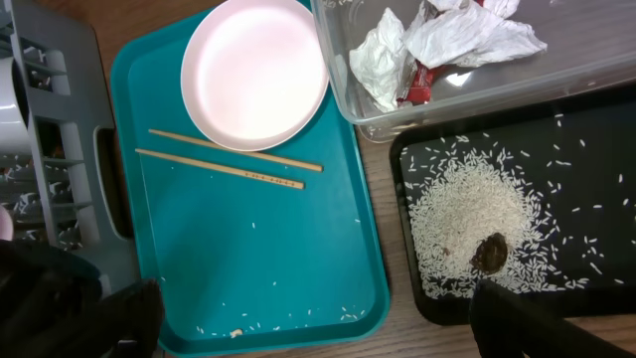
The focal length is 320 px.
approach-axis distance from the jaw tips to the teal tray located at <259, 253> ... 0.241 meters
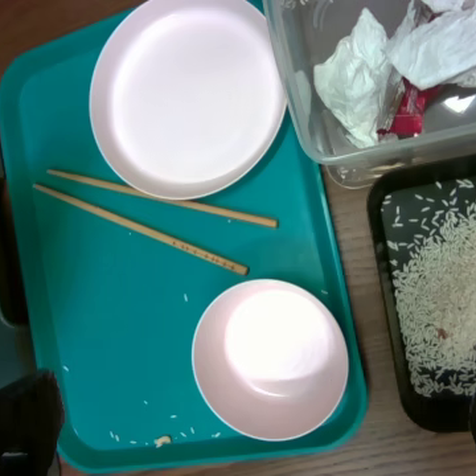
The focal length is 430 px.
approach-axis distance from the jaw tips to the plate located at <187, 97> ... 0.330 meters
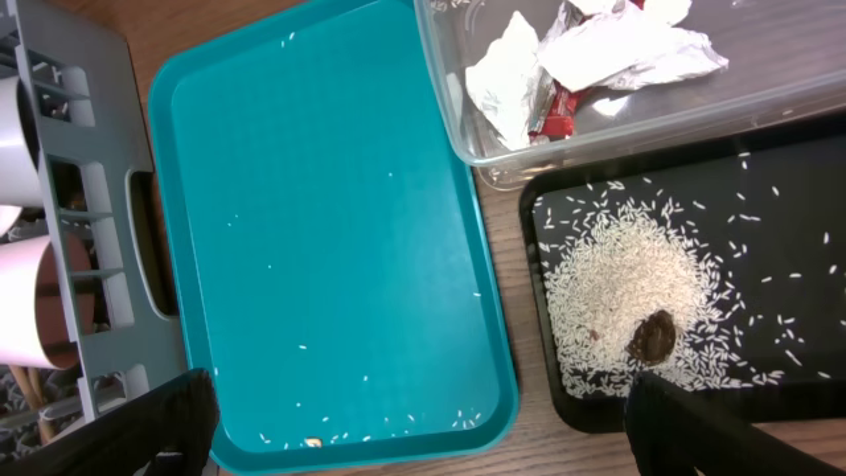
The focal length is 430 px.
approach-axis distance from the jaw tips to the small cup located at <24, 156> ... 0.264 meters
